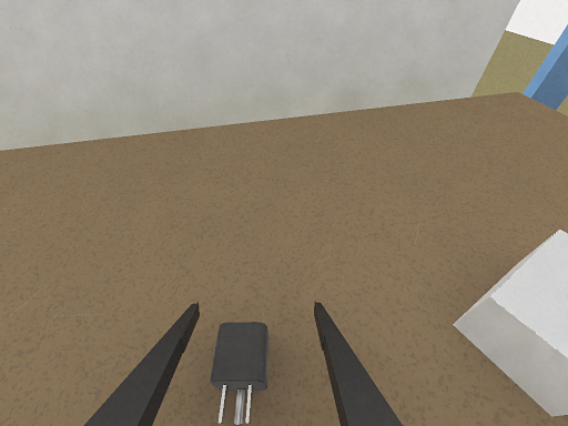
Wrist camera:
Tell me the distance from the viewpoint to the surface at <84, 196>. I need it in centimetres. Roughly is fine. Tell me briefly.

The estimated depth of the surface at <84, 196> from the camera is 26 cm.

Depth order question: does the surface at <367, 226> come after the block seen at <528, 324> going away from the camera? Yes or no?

Yes.

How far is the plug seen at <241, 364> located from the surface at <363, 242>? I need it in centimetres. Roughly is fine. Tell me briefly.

The distance from the plug seen at <241, 364> to the surface at <363, 242> is 13 cm.

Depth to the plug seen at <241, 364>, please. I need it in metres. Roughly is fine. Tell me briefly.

The plug seen at <241, 364> lies at roughly 0.13 m from the camera.

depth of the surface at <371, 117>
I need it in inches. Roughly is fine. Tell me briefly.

In camera coordinates, the surface at <371, 117> has a depth of 14 in.

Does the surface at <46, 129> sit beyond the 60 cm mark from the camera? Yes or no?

No.

